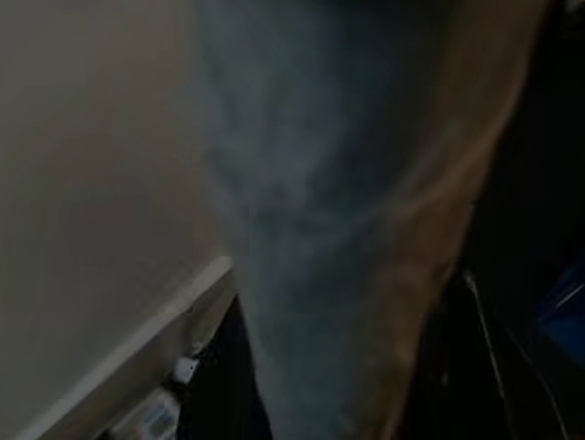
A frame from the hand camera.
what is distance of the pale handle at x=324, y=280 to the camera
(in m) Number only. 0.063
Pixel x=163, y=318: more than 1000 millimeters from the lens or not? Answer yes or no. No
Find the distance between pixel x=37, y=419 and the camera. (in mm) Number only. 632
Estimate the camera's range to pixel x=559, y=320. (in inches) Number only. 24.0
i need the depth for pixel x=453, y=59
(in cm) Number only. 5.3
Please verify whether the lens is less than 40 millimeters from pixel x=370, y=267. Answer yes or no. No
